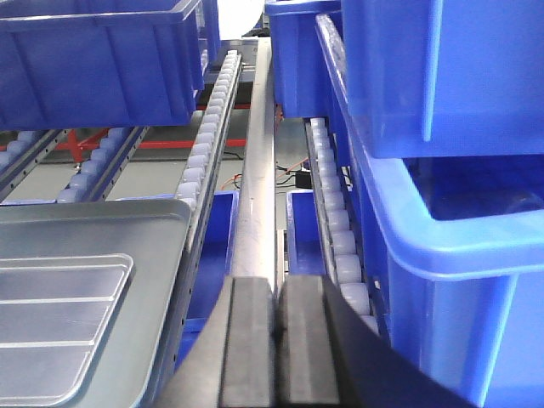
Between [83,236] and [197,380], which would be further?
[83,236]

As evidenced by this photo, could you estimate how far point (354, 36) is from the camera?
0.721 feet

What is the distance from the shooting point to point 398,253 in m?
0.17

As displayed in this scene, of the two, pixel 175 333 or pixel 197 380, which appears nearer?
pixel 197 380

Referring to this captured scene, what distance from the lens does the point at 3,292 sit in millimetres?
370

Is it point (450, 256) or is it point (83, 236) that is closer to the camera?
point (450, 256)

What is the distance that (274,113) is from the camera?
0.64 meters

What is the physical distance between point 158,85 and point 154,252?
1.054ft

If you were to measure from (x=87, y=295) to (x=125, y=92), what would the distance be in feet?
1.23

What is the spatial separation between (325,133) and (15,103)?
1.578ft

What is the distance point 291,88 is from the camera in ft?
2.15

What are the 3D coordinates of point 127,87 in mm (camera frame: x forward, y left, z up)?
(639, 219, 153)

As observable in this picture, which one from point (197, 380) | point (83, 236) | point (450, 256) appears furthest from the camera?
point (83, 236)

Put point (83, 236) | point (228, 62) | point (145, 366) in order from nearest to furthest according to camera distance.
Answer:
point (145, 366)
point (83, 236)
point (228, 62)

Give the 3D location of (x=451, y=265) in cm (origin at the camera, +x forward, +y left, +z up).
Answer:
(15.8, -6.8, -2.9)

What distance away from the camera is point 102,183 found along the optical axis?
57.8 cm

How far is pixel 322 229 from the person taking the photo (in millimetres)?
467

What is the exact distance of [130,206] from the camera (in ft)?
1.49

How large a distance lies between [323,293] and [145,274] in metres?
0.31

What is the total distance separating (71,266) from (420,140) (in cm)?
33.0

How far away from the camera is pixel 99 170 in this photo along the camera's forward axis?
0.58m

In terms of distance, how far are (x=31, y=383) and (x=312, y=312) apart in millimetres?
283

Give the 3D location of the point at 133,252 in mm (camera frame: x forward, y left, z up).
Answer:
(407, 134, -63)
